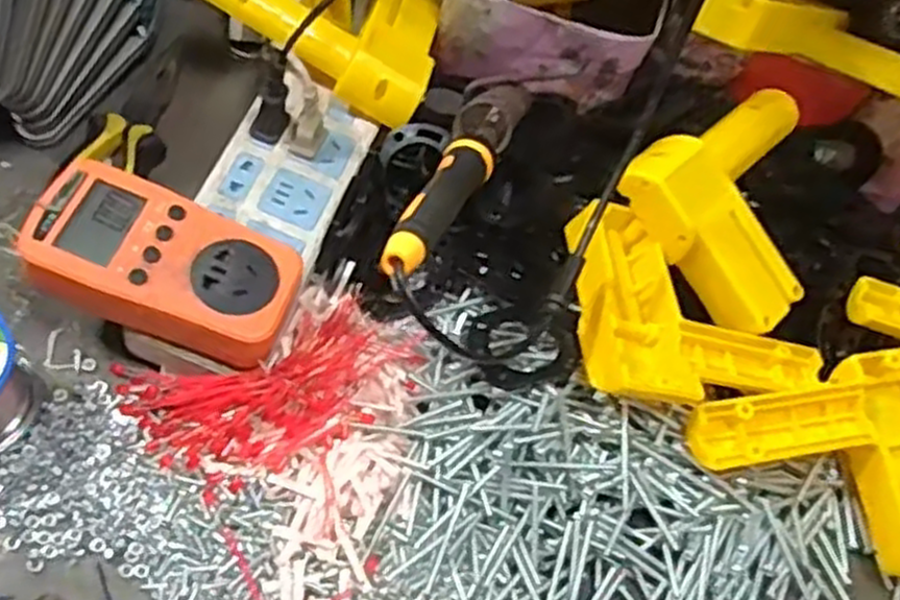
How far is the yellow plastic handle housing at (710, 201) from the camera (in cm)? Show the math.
Endpoints: (759, 90), (759, 334)
Actual size ≈ 14.0 cm
Size in pixels = 334 - 90 = 244 px
Focal length ≈ 800 px
Distance = focal length · actual size / size in pixels = 800 · 14.0 / 244 = 45.9 cm
